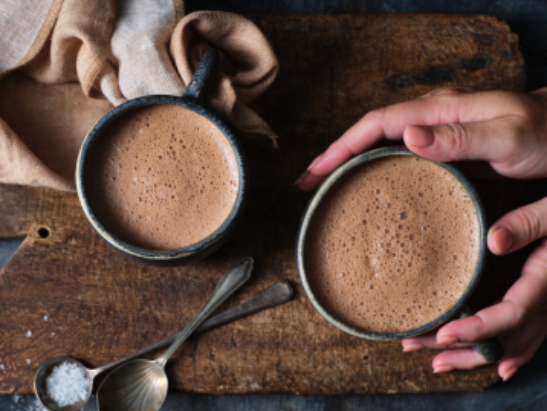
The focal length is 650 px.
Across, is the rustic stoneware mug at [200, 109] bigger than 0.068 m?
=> Yes
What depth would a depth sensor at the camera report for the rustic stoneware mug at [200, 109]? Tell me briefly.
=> About 0.339 m.
